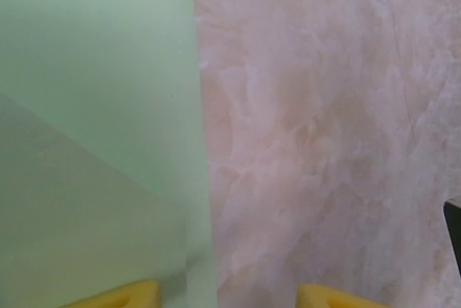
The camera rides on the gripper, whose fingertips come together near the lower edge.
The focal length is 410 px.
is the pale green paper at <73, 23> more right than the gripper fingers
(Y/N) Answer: N
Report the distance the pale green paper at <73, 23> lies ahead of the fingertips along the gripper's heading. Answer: Roughly 17 mm ahead of the tips.
